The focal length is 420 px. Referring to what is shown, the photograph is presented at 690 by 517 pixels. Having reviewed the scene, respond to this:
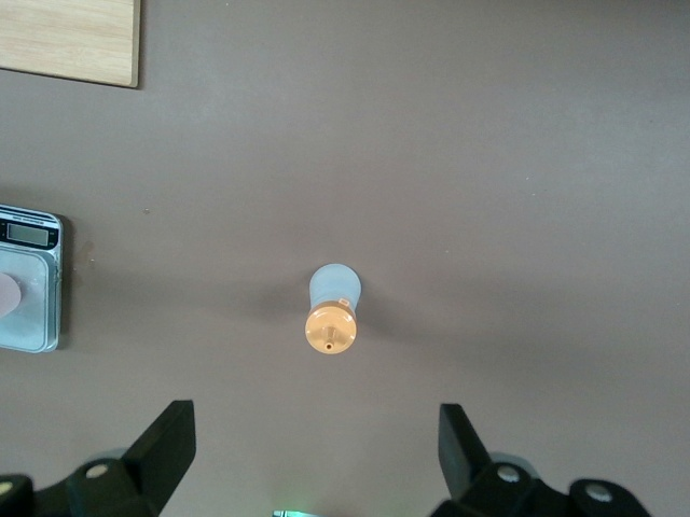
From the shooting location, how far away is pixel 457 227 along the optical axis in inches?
22.09

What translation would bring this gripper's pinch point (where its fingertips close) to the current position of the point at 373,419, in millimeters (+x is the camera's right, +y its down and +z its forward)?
(50, 181, 466)

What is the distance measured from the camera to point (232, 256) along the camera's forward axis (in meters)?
0.580

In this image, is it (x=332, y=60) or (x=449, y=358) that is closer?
(x=332, y=60)

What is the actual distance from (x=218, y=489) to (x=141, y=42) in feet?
2.177

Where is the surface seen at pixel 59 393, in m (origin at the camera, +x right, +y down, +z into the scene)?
(-0.443, 0.206, 0.636)

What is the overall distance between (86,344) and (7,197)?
9.11 inches

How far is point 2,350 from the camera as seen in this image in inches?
24.50

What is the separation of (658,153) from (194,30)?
0.610 metres

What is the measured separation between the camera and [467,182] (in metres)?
0.547

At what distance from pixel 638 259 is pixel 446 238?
264 millimetres

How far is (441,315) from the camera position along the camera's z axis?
0.589 metres

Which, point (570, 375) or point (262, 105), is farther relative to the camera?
point (570, 375)

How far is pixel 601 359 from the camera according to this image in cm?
59.7

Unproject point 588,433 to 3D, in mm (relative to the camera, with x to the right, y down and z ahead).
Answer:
(363, 262, 624)

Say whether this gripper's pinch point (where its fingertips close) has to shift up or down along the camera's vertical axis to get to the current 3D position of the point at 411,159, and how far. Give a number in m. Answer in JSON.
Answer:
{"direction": "up", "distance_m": 0.191}

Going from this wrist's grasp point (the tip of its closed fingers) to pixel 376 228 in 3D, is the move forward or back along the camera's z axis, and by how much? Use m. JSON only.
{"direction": "forward", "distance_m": 0.401}

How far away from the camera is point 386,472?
0.650m

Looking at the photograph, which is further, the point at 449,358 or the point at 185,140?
the point at 449,358

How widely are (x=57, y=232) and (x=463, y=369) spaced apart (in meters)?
0.596

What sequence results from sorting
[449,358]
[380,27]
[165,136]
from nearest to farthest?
[380,27] < [165,136] < [449,358]

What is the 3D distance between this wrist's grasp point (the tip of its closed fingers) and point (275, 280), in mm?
432

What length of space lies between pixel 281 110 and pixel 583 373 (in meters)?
0.562

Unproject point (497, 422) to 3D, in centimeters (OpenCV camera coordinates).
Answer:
(22.5, 24.5, 62.5)

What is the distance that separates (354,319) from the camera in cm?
43.6

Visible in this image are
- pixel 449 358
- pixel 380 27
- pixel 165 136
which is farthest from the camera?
pixel 449 358

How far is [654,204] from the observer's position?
0.546 metres
